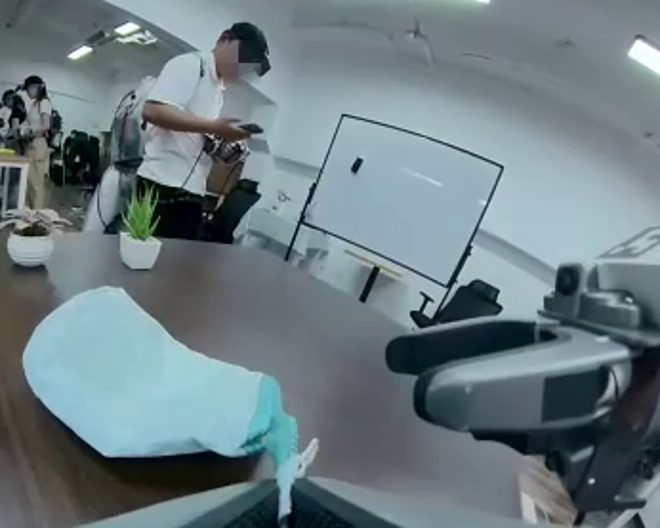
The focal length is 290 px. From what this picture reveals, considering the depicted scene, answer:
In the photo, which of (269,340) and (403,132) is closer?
(269,340)

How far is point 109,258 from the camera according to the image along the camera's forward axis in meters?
0.383

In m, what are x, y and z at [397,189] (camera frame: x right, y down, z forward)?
(0.452, -0.501, 1.983)

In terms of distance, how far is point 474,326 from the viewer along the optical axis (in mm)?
173

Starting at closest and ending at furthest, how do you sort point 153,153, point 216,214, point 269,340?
point 269,340 < point 153,153 < point 216,214

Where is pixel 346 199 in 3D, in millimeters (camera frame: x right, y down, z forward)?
(120, -466, 2128)

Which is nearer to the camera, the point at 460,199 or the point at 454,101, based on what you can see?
the point at 460,199

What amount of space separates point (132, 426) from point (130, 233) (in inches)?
13.92

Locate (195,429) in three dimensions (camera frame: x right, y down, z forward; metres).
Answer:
(-0.077, 0.095, 0.136)

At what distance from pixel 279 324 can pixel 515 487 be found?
0.369 m

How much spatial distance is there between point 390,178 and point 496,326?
1961 millimetres

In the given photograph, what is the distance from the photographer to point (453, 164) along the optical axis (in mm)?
1852

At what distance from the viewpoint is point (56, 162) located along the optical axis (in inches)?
90.67

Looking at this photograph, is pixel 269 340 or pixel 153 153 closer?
pixel 269 340

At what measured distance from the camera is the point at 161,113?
0.938 meters

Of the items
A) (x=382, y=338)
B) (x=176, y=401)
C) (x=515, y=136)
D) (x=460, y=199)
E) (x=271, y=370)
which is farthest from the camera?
(x=515, y=136)

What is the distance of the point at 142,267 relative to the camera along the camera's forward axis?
0.391 meters

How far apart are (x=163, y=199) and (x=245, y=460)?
1.220m

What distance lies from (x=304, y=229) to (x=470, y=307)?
1695mm

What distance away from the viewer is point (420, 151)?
193.3 centimetres

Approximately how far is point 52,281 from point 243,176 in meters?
3.639

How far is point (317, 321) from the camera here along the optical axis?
0.482 m

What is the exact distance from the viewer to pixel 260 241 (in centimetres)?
320.3
